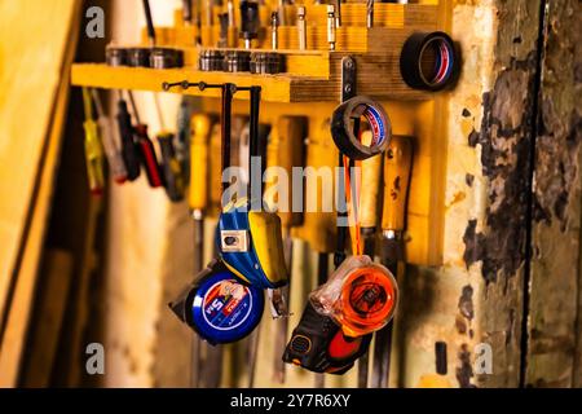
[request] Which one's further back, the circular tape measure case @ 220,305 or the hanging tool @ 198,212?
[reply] hanging tool
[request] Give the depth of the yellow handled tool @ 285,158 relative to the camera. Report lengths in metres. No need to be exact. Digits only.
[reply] 1.7
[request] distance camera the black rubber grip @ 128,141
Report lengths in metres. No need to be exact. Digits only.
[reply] 1.8
